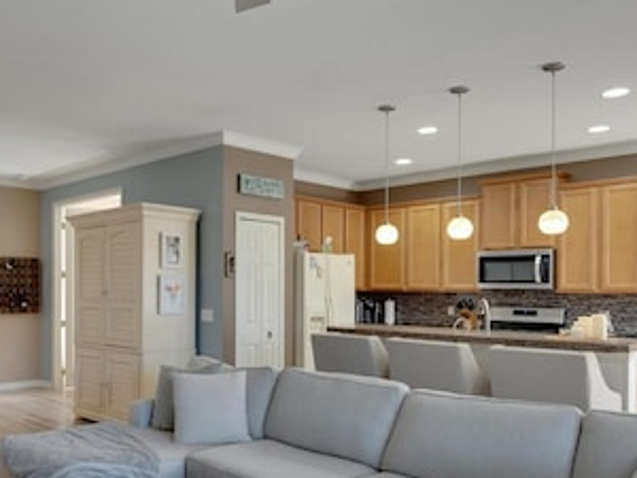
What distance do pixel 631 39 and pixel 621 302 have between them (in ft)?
11.6

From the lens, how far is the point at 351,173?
7.52 metres

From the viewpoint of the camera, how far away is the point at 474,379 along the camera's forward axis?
13.7 feet

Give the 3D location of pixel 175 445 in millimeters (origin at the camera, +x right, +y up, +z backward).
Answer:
(-804, -1150, -3138)

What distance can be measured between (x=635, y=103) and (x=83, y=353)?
521cm

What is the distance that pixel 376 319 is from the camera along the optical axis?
8102 mm

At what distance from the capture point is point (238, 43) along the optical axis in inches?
136

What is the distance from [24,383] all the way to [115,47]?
18.4ft

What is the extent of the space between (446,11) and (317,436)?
7.52 feet

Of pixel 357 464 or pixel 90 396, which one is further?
pixel 90 396

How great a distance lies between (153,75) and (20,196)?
15.2 feet

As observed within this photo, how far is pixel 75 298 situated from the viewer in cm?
594

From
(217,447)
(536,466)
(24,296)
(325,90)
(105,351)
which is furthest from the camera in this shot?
(24,296)

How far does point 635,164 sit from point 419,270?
7.86 ft

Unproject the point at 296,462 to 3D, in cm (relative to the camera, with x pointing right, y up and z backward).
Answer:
(-12, -114, -297)

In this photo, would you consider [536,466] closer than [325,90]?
Yes

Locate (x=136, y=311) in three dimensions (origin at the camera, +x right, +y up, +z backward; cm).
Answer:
(-167, -66, -517)

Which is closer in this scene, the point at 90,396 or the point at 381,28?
the point at 381,28

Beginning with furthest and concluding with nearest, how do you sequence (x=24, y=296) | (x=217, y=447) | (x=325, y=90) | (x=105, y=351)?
(x=24, y=296) → (x=105, y=351) → (x=325, y=90) → (x=217, y=447)

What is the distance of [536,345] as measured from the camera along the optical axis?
4606 mm

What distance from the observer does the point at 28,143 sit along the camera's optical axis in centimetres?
550

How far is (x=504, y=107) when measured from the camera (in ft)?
16.3

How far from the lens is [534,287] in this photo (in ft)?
22.1
